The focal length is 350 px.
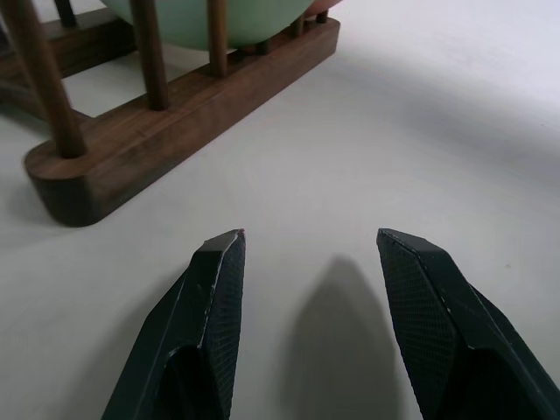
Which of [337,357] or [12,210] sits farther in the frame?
[12,210]

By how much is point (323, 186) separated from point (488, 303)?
0.272 ft

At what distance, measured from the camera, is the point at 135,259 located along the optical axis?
108mm

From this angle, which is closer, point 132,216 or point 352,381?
point 352,381

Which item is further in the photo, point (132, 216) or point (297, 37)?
point (297, 37)

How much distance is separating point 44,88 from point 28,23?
0.02 meters

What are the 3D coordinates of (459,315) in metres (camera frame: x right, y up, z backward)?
(0.033, -0.019, -0.063)

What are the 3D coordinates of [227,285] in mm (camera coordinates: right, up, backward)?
(-13, -19, -86)

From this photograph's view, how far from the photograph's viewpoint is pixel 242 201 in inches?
5.17

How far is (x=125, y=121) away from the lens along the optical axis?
0.405ft

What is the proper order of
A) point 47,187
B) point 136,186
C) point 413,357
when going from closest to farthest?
point 413,357 < point 47,187 < point 136,186

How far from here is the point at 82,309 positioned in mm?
94

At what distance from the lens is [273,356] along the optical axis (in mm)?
90

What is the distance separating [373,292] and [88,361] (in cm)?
8.1

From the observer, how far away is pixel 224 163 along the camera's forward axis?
0.481ft

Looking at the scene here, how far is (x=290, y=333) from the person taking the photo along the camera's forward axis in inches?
3.73

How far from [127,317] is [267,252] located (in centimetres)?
4.5

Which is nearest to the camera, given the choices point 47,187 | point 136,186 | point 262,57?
point 47,187

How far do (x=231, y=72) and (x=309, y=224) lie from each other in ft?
0.28

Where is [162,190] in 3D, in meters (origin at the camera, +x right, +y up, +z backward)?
(-0.045, 0.008, -0.130)

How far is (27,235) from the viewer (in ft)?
0.36

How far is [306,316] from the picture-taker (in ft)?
0.33

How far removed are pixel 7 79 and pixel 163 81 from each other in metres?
0.08
